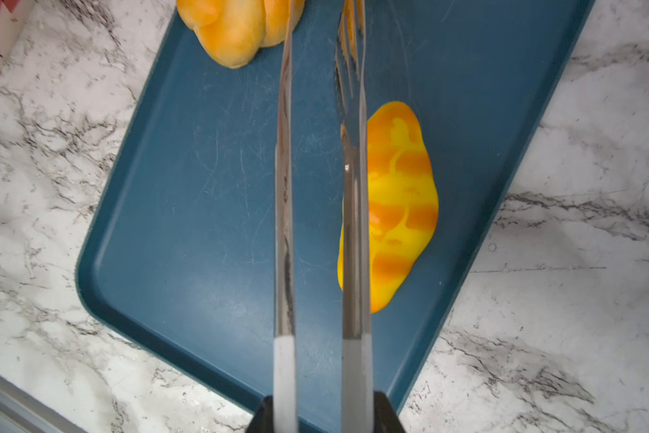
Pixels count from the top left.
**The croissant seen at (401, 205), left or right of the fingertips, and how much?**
4.7 cm to the right.

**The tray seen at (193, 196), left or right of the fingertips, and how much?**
10.4 cm to the left.

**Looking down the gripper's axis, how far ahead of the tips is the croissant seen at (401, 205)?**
11.0 cm ahead.

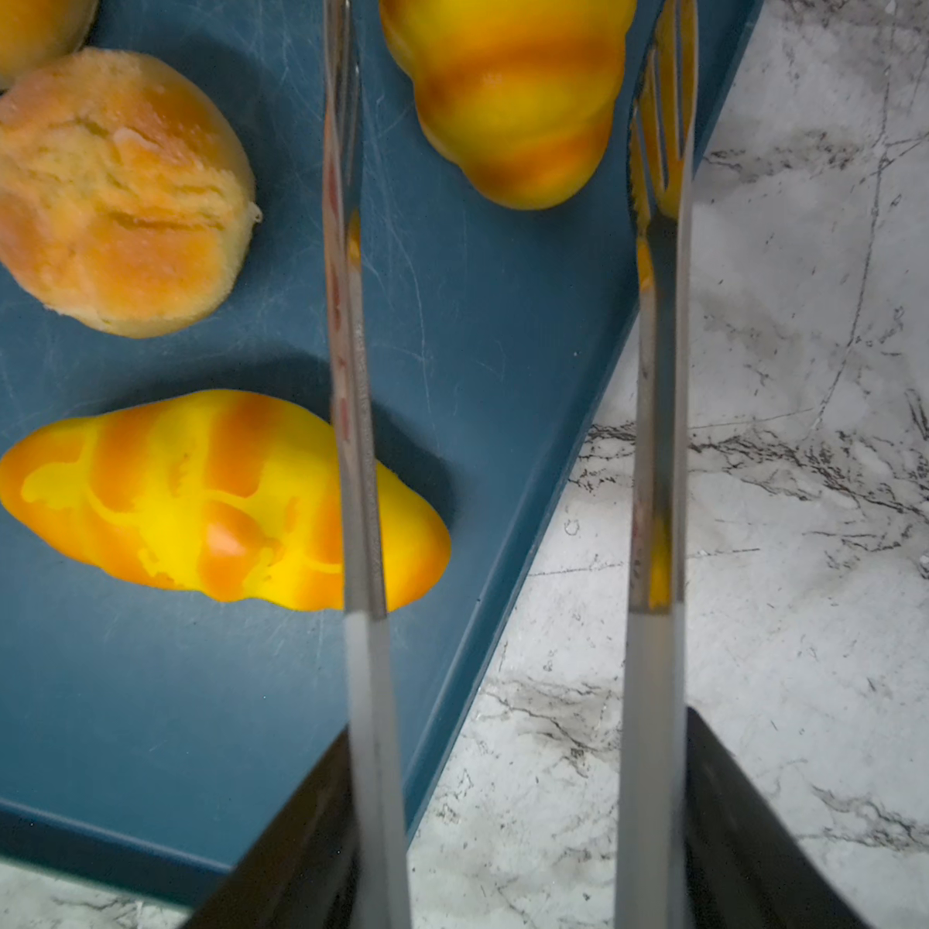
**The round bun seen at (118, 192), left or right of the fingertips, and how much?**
10.0 cm to the left.

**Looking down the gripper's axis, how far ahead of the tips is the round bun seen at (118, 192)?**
7.7 cm ahead.

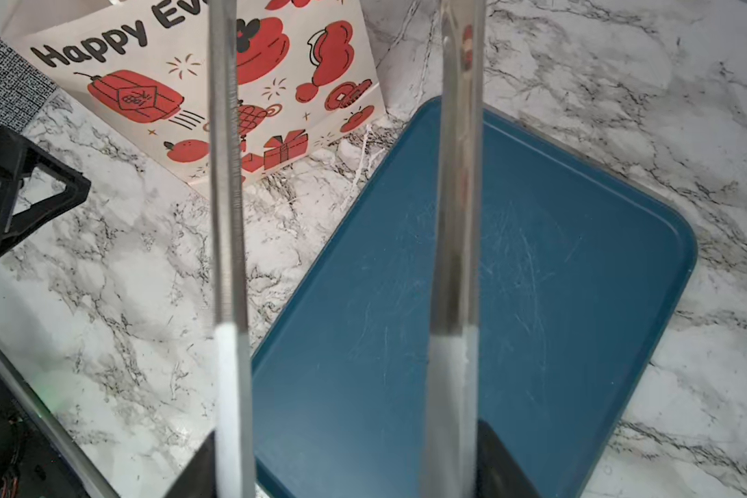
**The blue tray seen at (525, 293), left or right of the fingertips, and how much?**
15.5 cm to the right.

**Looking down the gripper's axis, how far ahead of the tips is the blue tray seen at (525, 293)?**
26.5 cm ahead.

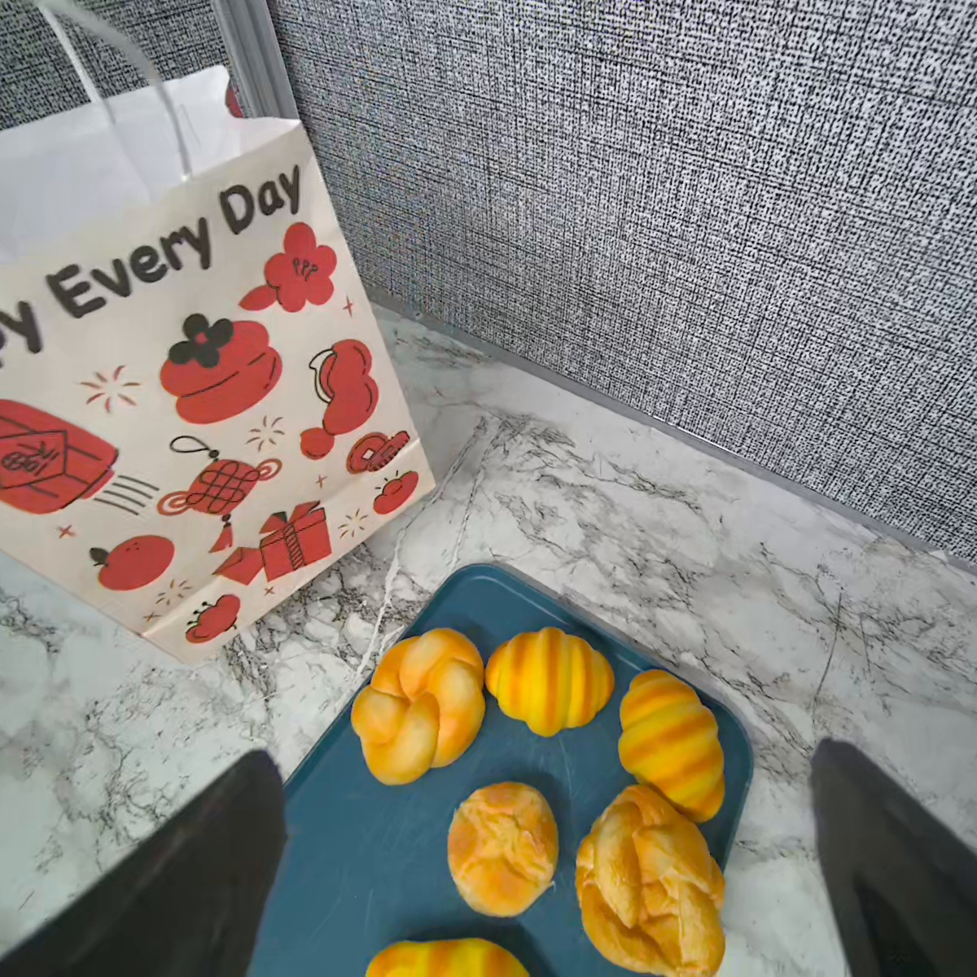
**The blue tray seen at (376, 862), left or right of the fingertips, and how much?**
11.2 cm to the left.

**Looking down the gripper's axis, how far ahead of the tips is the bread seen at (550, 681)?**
21.6 cm ahead.

